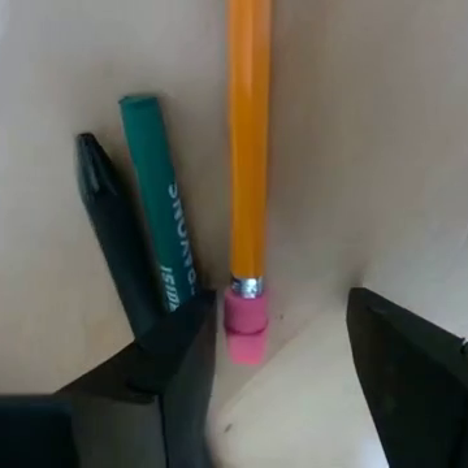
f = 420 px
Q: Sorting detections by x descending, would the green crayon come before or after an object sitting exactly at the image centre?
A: after
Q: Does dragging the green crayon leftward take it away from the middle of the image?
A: yes
